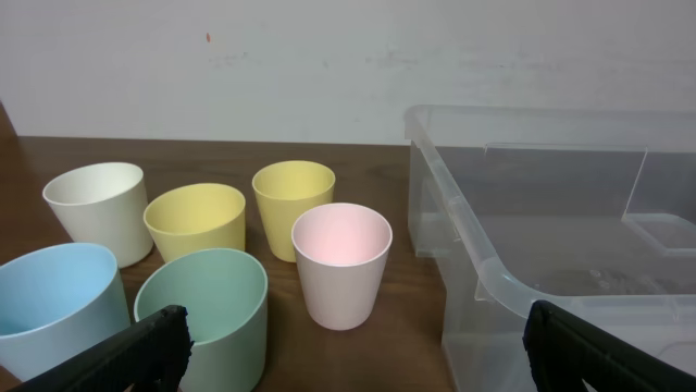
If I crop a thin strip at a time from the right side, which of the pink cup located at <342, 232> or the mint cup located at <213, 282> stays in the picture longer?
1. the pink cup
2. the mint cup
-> 2. the mint cup
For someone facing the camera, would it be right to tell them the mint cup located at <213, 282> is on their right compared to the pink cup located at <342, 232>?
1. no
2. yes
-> 2. yes
